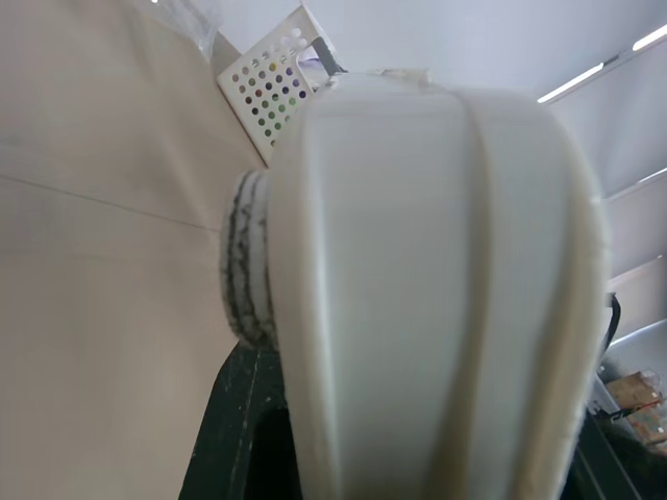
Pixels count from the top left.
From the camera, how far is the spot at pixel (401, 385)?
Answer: 5.6 cm
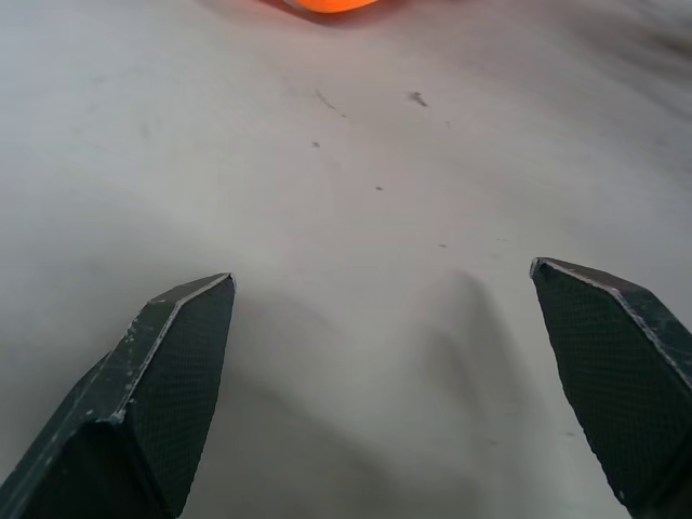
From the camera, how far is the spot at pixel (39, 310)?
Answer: 9.2 cm
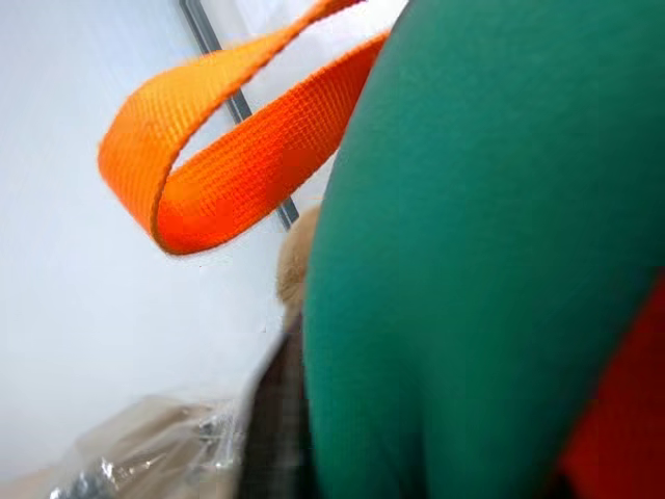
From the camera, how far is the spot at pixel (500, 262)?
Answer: 6.0 cm
